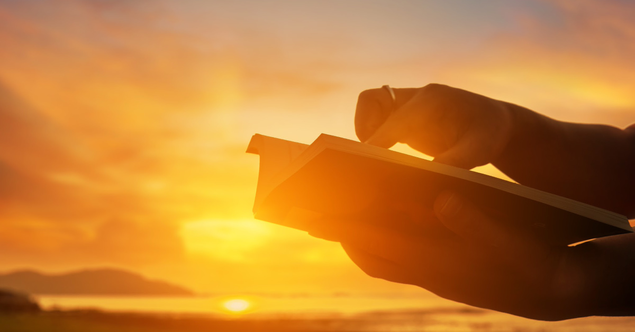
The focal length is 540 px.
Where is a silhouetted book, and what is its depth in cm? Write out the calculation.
Pixel: (402, 191)
Opposite edges: (260, 172), (628, 223)
Size in the image = √((628 − 260)² + (223 − 172)²) = 372 px
Physical size ≈ 20.0 cm
Depth = focal length × physical size / size in the image = 540 × 20.0 / 372 = 29.0 cm
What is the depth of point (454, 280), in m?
0.32
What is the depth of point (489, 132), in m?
0.41
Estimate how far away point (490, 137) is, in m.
0.41
